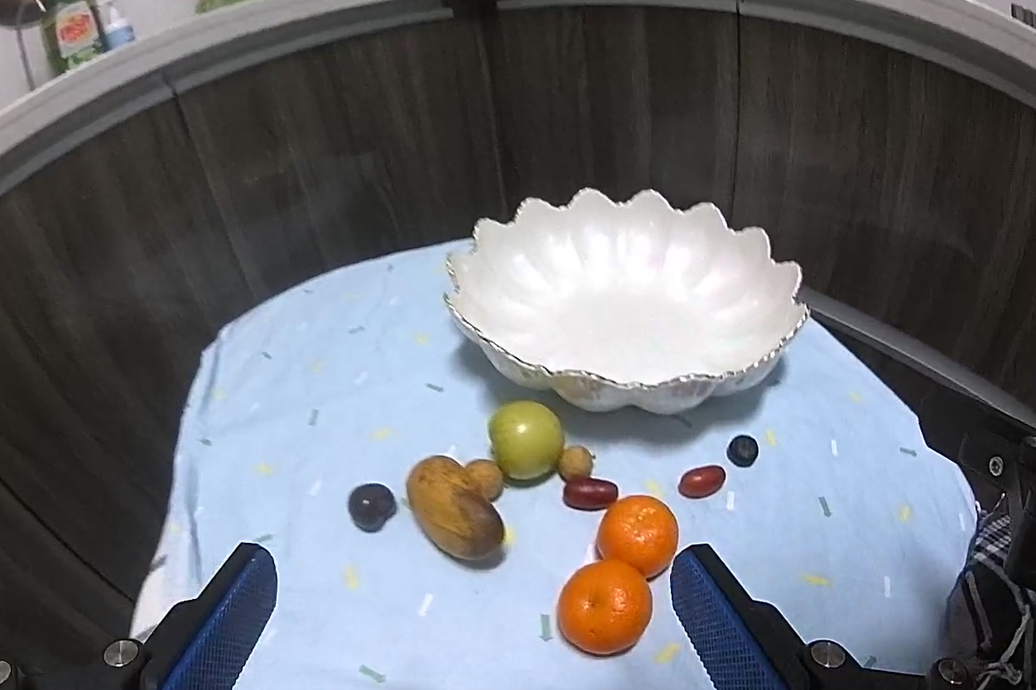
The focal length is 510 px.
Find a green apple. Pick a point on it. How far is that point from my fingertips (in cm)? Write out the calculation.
Where the fingertips would meet: pixel (470, 537), depth ≈ 13.1 cm
Green apple: pixel (527, 439), depth ≈ 30.2 cm
Ahead = object depth - fingertip depth = 30.2 - 13.1 = 17.1 cm
Right of the fingertips ≈ 3.3 cm
Down from the fingertips ≈ -1.4 cm
Distance = √(ahead² + right² + down²) = √(17.1² + 3.3² + (-1.4)²) = 17.5 cm
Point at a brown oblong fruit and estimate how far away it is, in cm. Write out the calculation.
Location: (455, 505)
Edges: (416, 465), (488, 559)
Size in the image = √((488 - 416)² + (559 - 465)²) = 118 px
True size ≈ 6.7 cm
Depth = focal length × true size / size in the image = 510 × 6.7 / 118 = 29.0 cm
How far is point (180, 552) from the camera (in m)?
0.304
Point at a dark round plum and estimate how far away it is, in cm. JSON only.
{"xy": [370, 505], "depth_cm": 30.1}
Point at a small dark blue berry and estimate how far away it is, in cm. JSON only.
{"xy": [742, 451], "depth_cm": 29.7}
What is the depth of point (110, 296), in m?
0.444
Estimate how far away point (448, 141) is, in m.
0.674
